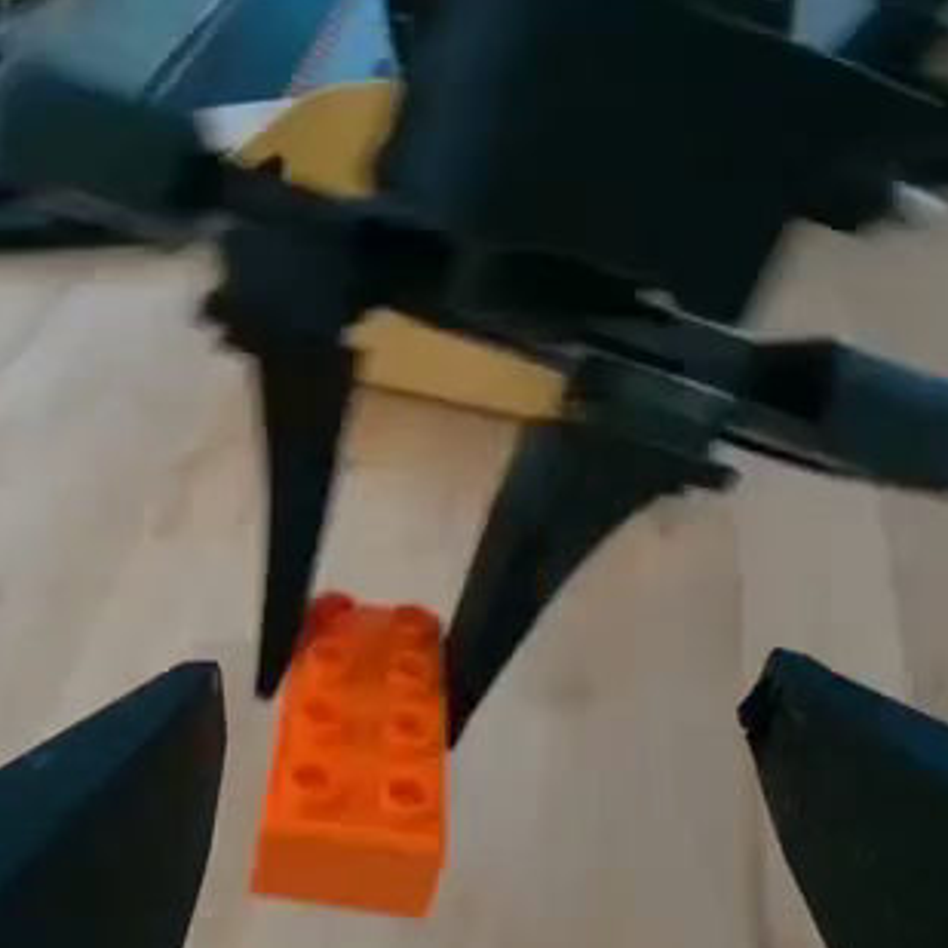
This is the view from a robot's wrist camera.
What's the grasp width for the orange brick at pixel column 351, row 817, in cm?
roughly 3.1 cm

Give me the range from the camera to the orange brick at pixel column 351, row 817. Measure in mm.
Depth: 173 mm.

